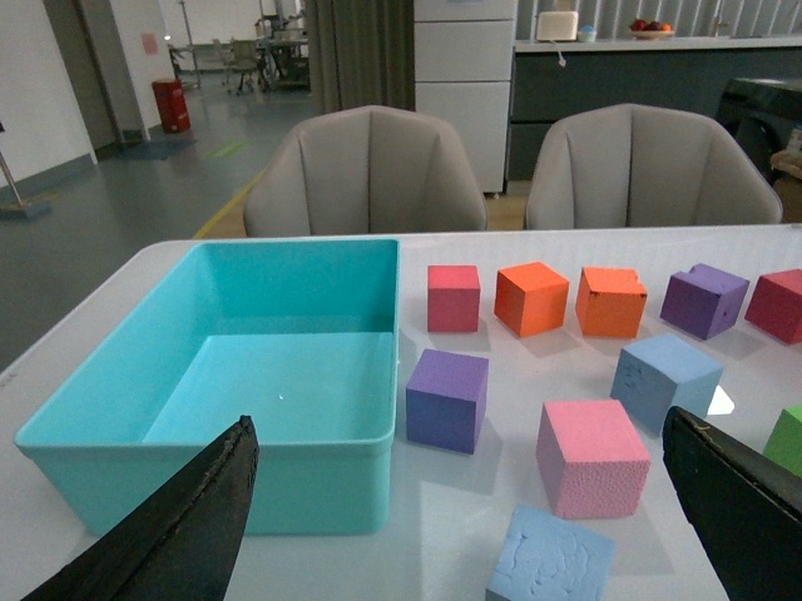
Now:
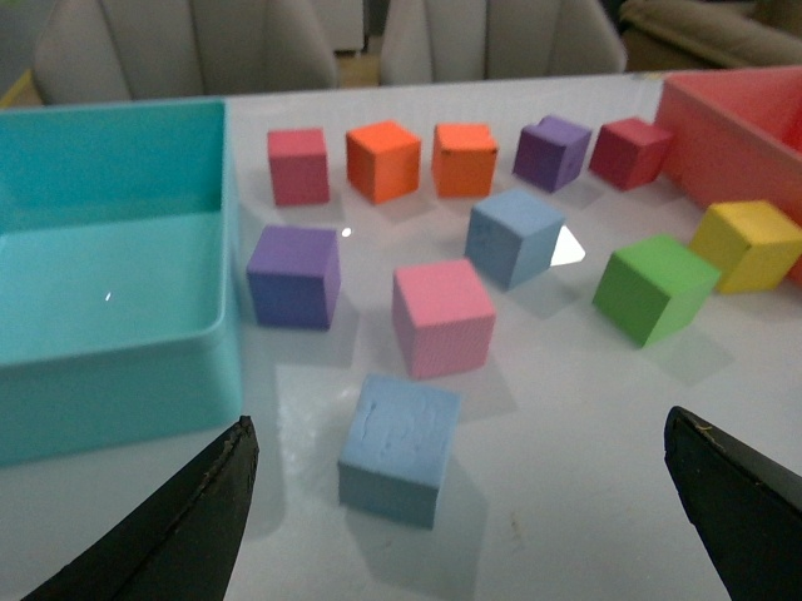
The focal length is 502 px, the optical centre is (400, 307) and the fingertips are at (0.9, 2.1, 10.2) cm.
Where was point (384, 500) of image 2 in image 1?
out of view
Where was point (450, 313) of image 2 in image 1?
[602, 453]
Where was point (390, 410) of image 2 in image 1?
[540, 544]
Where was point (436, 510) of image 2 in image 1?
out of view
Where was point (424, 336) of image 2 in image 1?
[573, 473]
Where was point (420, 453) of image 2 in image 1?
[572, 597]
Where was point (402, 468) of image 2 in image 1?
out of view
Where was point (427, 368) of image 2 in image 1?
[574, 508]
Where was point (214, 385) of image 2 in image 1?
[373, 491]
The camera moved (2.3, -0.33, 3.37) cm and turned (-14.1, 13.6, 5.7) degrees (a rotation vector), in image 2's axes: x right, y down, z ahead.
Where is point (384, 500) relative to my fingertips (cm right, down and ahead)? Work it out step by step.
In image 1: out of view, so can't triangulate
Depth by eye: about 28.1 cm
Right of the camera = (x - centre x) * depth / focal length = (384 - 400) * 28.1 / 502 = -0.9 cm
Down from the camera = (y - centre y) * depth / focal length = (500 - 307) * 28.1 / 502 = 10.8 cm
Offset = (right, down, depth) - fingertips = (-0.9, 10.8, 28.1) - (0.9, 2.1, 10.2) = (-1.8, 8.7, 17.9) cm
Between the fingers? no
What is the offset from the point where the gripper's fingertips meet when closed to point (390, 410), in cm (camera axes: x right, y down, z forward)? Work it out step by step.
In image 1: (540, 544)
Lens distortion: small
With the camera's turn undone = (540, 544) rotated by (14.1, -13.6, -5.7) degrees = (426, 392)
Shift in x = 426 - 390 = 36 px
Pixels from centre = 426 - 400 = 26 px
Depth = (focal length * move right - pixels from centre * move ahead) / shift = (502 * 2.3 - 26 * 3.37) / 36 = (1154.6 - 87.62) / 36 = 1066.98 / 36 = 29.6 cm
Right of the camera = (x - centre x) * depth / focal length = (390 - 400) * 29.6 / 502 = -0.6 cm
Down from the camera = (y - centre y) * depth / focal length = (410 - 307) * 29.6 / 502 = 6.1 cm
Offset = (right, down, depth) - fingertips = (-0.6, 6.1, 29.6) - (0.9, 2.1, 10.2) = (-1.5, 4.0, 19.4) cm
Between the fingers? no
